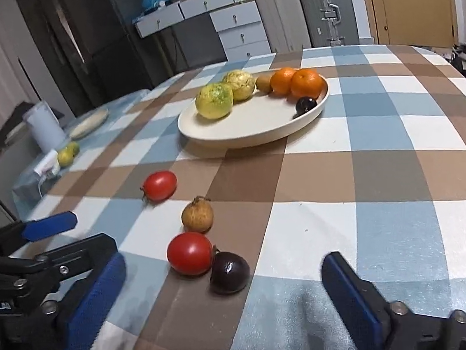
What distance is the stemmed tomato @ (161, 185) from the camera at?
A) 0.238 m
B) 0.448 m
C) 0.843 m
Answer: A)
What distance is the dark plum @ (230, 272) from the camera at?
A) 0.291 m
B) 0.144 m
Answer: B)
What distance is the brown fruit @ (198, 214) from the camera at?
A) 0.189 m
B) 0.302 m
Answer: A)
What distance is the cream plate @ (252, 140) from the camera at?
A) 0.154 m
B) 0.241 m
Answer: B)
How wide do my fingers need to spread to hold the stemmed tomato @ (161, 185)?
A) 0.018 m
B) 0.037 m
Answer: B)
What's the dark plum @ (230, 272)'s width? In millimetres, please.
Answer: 24 mm.
